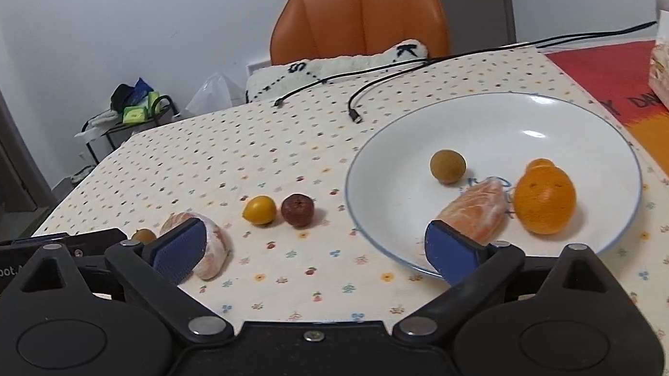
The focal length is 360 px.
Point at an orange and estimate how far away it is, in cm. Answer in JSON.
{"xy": [545, 195], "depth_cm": 17.5}
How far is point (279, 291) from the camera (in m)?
0.223
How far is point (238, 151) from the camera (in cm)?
43.5
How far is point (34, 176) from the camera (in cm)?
212.9
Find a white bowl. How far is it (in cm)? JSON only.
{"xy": [500, 132], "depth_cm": 28.1}
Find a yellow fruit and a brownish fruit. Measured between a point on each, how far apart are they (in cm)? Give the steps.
Yellow fruit: at (259, 210), depth: about 28.6 cm
Brownish fruit: at (296, 208), depth: about 27.2 cm
Difference in the image plane: about 3.2 cm
Depth difference = 28.6 - 27.2 = 1.4 cm
Straight-line distance = sqrt(difference in the image plane^2 + depth difference^2) = sqrt(3.2^2 + 1.4^2) = 3.5 cm
